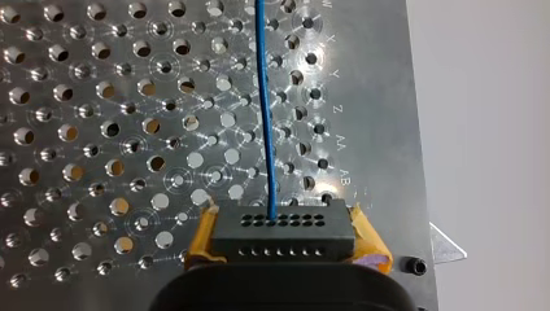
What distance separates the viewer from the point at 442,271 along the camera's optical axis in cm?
25.7

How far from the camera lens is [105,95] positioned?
20.2 centimetres

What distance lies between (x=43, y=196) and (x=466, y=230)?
0.833 ft

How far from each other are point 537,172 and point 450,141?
74 millimetres

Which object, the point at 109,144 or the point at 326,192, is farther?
the point at 326,192

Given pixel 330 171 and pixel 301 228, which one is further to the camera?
pixel 330 171

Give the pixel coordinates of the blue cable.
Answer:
(263, 110)

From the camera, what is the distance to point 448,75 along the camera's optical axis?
26.3 cm

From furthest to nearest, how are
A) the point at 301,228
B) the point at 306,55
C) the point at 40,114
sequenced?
the point at 306,55 → the point at 40,114 → the point at 301,228

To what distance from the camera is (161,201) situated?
0.205 meters

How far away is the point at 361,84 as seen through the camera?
0.746ft

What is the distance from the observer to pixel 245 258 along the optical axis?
0.101 m

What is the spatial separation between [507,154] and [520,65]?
6.4 centimetres

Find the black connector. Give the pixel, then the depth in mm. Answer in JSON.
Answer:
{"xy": [283, 224], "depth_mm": 105}

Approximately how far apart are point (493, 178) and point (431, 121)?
0.061m

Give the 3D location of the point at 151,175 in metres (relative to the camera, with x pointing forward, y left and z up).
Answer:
(0.205, 0.066, -0.005)

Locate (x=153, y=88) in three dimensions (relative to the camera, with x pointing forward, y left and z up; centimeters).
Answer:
(20.6, 6.5, 4.1)

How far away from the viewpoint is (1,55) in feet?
0.630

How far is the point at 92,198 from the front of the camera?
0.199 meters
